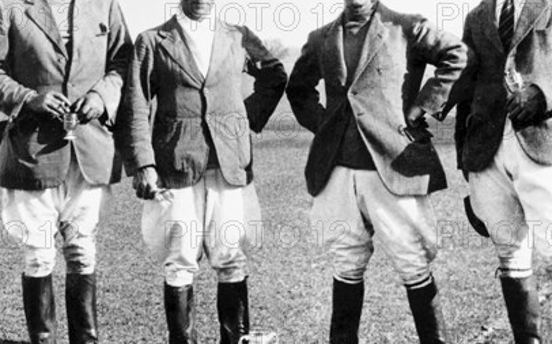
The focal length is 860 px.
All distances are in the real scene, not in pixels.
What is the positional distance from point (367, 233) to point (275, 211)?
7334 millimetres

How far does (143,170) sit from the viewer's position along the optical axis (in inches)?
190

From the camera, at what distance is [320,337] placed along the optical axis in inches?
238

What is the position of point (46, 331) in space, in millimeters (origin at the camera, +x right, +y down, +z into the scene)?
(-1326, 920, 5050)

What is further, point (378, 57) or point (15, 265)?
point (15, 265)

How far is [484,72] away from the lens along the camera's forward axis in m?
4.76

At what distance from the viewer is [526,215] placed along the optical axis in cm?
464

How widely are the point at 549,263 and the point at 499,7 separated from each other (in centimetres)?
142

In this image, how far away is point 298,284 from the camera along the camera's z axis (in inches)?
304

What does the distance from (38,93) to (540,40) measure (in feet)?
9.13

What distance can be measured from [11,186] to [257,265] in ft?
13.0

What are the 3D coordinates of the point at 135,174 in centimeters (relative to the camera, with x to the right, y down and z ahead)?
(-79, 1, 486)

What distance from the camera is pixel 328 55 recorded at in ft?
16.0

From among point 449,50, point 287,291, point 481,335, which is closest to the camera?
point 449,50

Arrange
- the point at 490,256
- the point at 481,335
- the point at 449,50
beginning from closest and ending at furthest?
the point at 449,50 < the point at 481,335 < the point at 490,256

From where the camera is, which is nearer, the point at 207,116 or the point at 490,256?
the point at 207,116

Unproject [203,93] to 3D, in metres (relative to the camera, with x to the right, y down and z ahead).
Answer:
(-0.42, -0.45, 4.94)

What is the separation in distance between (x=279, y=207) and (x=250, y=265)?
403cm

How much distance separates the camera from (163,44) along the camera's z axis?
494cm

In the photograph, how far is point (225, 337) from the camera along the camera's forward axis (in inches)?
202

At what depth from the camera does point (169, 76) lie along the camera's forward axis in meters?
4.94

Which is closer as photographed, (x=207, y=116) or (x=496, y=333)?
(x=207, y=116)

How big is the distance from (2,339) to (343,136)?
2.99 metres
